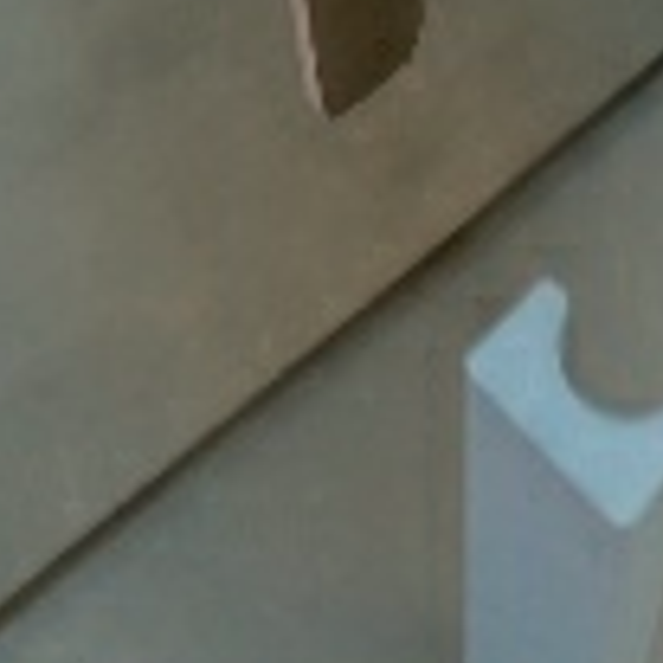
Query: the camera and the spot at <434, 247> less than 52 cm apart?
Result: yes
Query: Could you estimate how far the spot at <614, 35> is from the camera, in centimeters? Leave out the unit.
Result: 35.5
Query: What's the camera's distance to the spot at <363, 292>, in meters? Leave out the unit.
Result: 0.316
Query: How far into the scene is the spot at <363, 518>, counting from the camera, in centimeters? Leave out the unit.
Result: 28.5
